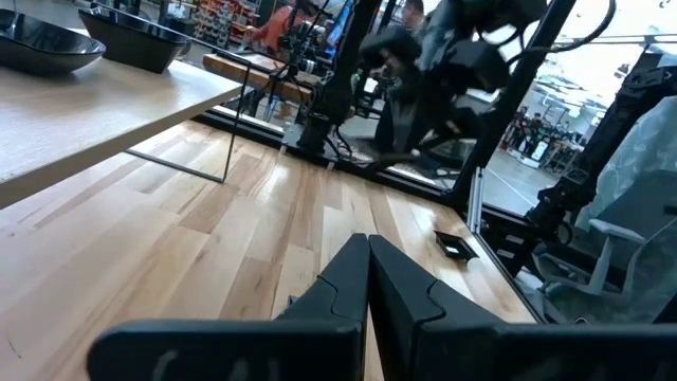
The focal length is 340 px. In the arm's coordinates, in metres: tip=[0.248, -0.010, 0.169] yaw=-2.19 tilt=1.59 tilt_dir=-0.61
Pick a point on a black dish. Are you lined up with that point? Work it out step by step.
Black dish: at (144, 46)
Where the gripper would land if lowered straight down: below the image
Gap right in the image ~ -0.222 m
Gap up in the image ~ 0.268 m
Image right, in the arm's axes = (cos(yaw), sin(yaw)) = (cos(-2.19), sin(-2.19)) = (-0.580, -0.814)
Image up, in the arm's axes = (-sin(yaw), cos(yaw)) = (0.814, -0.580)
Move = gap right * image right + gap up * image up = -0.222 * (-0.580, -0.814) + 0.268 * (0.814, -0.580) = (0.347, 0.025) m
Goal = tip + move = (0.248, -0.010) + (0.347, 0.025) = (0.595, 0.015) m
Length of the move = sqrt(0.347**2 + 0.025**2) = 0.348 m
Lined up (within 0.02 m)? 0.348 >= 0.02, so no
